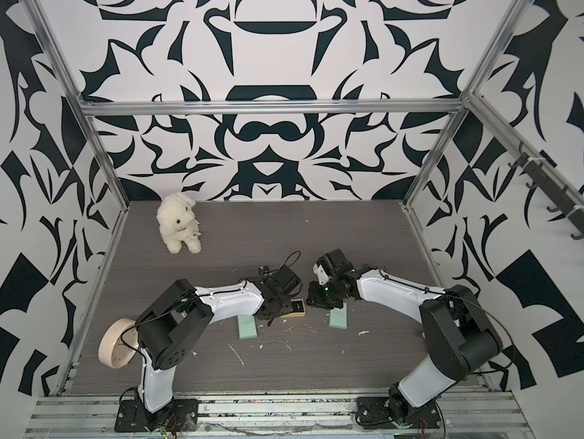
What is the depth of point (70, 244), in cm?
92.2
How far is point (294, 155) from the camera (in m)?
1.111
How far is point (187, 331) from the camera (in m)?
0.484
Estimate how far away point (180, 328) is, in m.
0.489
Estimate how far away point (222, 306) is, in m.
0.544
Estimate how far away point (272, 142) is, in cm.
106.3
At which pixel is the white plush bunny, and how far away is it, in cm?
(178, 224), 94.5 cm
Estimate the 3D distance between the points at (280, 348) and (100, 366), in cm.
48.2
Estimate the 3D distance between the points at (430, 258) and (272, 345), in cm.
68.7
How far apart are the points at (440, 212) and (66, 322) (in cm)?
130.1
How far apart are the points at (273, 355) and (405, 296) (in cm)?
44.2
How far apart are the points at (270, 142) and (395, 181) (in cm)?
53.9
